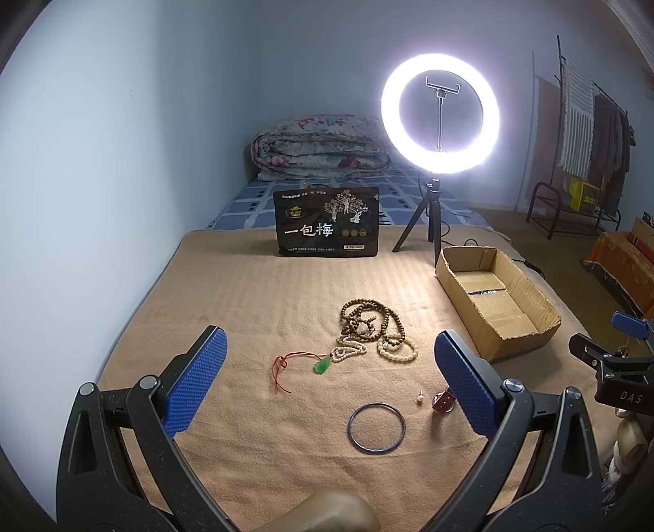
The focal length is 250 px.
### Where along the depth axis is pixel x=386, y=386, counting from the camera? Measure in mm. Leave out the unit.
305

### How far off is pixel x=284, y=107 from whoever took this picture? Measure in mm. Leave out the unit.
1406

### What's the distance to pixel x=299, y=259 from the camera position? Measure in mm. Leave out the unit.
579

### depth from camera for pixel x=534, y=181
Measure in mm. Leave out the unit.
1678

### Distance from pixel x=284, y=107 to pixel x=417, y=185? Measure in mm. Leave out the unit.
976

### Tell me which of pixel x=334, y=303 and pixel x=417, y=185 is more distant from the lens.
pixel x=417, y=185

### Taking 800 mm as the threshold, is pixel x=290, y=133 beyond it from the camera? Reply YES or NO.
YES.

